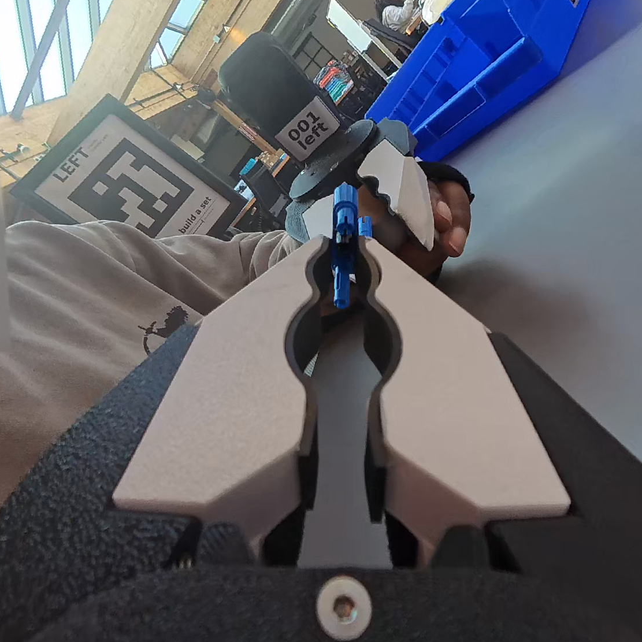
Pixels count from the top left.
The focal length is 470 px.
The point at <582, 301> and the small blue lego assembly at pixel <344, 250>: which is further from the camera? -> The point at <582, 301>.
What's the distance between the small blue lego assembly at pixel <344, 250> and the point at <173, 602>? [centimetres] A rough figure will do. Write numbers in words. -> Ten centimetres.
Can you tell how far the point at <88, 395> is from the camera? [centimetres] A rough figure will do. Write numbers in words. -> Thirty-two centimetres.
Please report how much more distance separates the camera from the point at <287, 282> than from the point at <552, 505>. [centimetres] A rough figure will do. Write numbers in words. -> Four centimetres.
